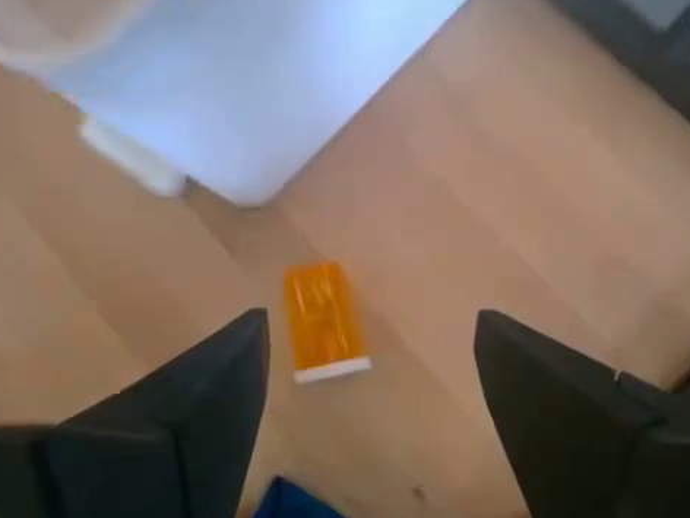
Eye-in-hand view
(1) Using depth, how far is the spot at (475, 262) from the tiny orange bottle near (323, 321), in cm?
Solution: 10.6 centimeters.
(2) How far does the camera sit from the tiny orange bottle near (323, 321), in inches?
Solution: 11.5 inches.
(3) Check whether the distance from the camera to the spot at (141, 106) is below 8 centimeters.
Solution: No.
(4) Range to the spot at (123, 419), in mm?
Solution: 58 millimeters.
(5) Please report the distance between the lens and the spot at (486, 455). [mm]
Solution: 293 millimeters.
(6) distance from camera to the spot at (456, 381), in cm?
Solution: 30.0 centimeters.
